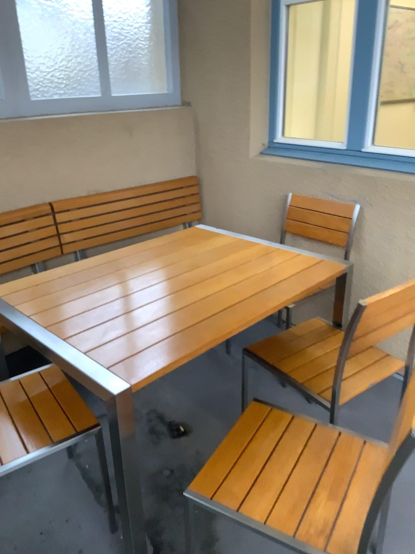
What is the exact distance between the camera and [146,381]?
3.99ft

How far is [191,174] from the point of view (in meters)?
3.30

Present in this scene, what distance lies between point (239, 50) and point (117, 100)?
838 millimetres

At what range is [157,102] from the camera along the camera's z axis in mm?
3094

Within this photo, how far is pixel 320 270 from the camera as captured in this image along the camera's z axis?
72.8 inches

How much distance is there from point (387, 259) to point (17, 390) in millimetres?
1773

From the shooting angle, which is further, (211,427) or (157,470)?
(211,427)

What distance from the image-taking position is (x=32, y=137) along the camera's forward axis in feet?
8.23

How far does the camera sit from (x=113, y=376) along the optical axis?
121cm

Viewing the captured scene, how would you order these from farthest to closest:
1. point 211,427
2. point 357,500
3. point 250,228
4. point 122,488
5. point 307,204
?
point 250,228 → point 307,204 → point 211,427 → point 122,488 → point 357,500

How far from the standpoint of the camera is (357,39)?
7.48ft

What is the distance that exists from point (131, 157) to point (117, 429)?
6.33 ft

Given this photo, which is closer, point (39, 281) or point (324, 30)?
point (39, 281)

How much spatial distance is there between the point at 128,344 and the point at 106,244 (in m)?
1.66

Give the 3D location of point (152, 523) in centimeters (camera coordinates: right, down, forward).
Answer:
(-19, 86, 165)

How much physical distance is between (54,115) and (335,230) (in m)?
1.68

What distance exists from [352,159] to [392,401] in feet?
4.05

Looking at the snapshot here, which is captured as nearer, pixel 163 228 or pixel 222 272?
pixel 222 272

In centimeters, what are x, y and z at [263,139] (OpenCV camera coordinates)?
(34, -83, 282)

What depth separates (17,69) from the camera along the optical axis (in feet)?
8.16

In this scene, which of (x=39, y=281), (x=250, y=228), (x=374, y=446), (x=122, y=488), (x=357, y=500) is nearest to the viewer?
(x=357, y=500)

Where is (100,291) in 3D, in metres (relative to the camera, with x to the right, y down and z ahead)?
(-0.39, 0.05, 1.71)

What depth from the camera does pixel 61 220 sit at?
8.80 feet
